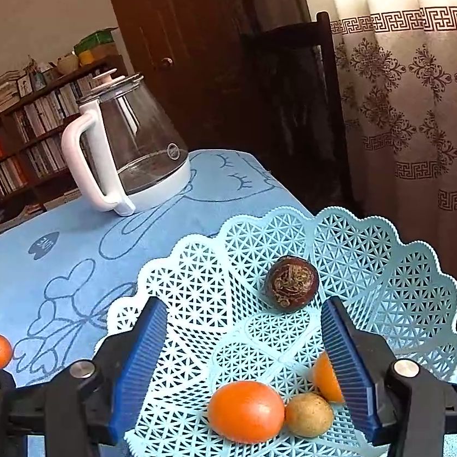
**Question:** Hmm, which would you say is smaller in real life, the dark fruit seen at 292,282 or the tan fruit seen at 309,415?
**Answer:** tan fruit

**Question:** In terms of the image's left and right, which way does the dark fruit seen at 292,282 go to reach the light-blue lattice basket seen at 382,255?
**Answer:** right

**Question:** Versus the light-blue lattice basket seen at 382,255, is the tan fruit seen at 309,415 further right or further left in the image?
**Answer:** left

